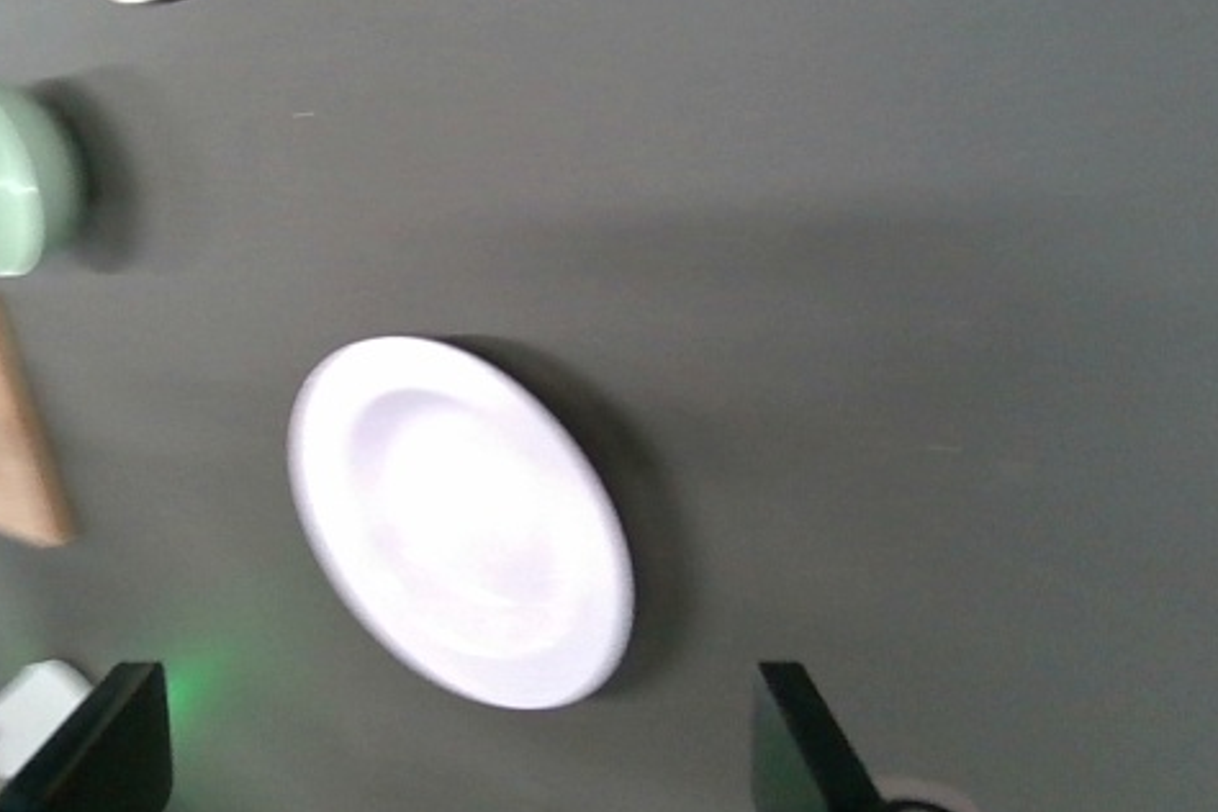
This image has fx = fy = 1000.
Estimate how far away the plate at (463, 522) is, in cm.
51.9
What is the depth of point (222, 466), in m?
0.700
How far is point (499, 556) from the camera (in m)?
0.548
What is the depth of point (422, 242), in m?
0.515
